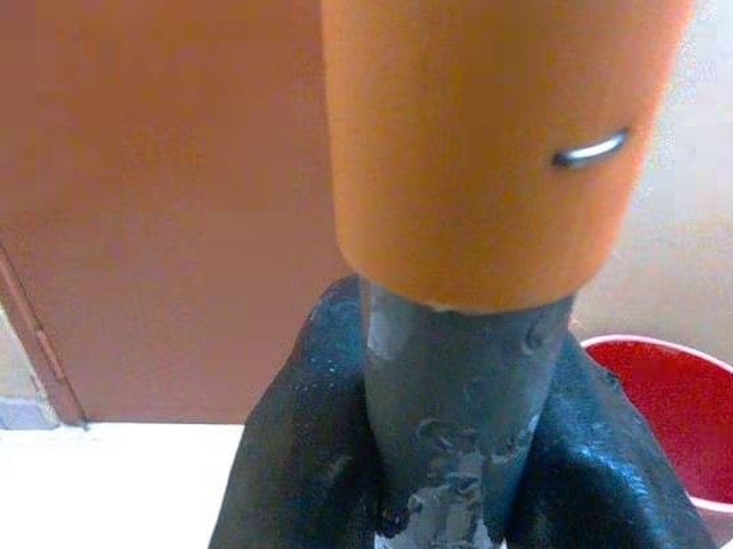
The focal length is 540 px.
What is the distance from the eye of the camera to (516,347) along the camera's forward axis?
0.189 feet

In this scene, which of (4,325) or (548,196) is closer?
(548,196)

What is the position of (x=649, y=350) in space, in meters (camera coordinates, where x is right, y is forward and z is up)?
(0.411, 0.768, -0.110)

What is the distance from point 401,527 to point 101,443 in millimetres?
1016

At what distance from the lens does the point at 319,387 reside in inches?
2.50

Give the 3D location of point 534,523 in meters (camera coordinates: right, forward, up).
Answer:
(0.019, 0.062, -0.029)

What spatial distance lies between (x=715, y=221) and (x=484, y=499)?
79.3 cm

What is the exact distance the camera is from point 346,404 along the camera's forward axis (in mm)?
62

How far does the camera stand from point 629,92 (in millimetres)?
46

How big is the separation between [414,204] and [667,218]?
766 mm

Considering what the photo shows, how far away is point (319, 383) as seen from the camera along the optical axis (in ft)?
0.21

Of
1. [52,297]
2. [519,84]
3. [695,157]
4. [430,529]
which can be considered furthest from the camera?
[52,297]

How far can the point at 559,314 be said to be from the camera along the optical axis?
59mm

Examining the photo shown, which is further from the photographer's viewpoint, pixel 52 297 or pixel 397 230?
pixel 52 297

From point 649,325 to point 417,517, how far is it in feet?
2.85

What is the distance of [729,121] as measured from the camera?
624 mm

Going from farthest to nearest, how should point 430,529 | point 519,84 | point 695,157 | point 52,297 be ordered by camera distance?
point 52,297
point 695,157
point 430,529
point 519,84

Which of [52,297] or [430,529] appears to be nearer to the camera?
[430,529]

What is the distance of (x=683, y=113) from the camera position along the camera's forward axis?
0.62 m

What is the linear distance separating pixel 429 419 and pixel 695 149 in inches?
28.68

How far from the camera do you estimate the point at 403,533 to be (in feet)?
0.22

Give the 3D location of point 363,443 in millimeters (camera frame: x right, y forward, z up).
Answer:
(0, 61, -19)
